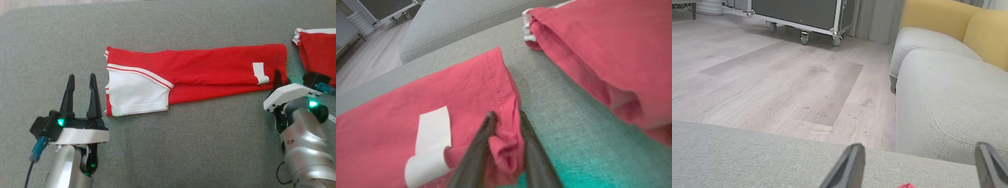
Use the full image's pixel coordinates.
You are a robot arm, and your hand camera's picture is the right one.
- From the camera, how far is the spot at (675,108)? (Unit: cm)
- The spot at (675,108) sits about 118.8cm away.
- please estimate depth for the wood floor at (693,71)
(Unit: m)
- Looks like 1.572m.
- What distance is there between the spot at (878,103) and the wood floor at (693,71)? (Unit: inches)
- About 35.1in apart.
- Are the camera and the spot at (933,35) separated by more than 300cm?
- No
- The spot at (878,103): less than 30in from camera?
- No
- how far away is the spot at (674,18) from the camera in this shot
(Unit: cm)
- Roughly 261.1cm from the viewpoint.
